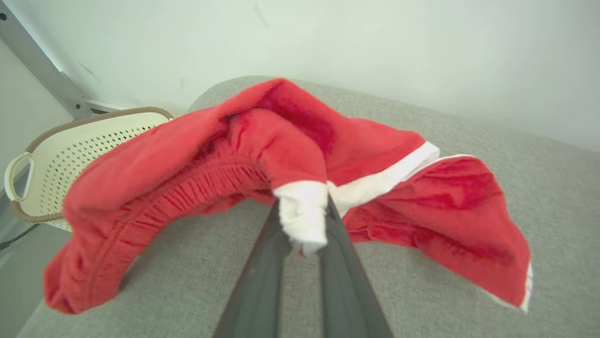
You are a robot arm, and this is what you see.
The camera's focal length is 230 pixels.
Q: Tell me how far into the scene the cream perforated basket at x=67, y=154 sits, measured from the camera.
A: 48.5 cm.
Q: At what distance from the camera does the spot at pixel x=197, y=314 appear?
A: 12.7 cm.
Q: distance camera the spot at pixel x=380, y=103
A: 23.1 cm.
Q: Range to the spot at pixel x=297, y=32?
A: 34.6 cm.
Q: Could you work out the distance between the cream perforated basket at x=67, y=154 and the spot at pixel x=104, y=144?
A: 7.4 cm.
